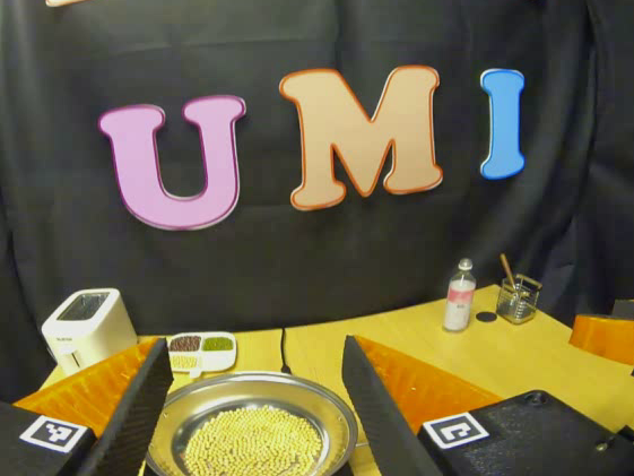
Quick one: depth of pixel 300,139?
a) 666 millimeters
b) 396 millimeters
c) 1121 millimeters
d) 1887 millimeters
a
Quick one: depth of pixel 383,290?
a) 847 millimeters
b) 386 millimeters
a
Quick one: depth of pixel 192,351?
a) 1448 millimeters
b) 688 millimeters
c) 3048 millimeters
b
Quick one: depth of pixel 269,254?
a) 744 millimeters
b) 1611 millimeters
a
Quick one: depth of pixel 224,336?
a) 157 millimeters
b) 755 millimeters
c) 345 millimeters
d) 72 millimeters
b
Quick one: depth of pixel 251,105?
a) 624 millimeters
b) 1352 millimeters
a
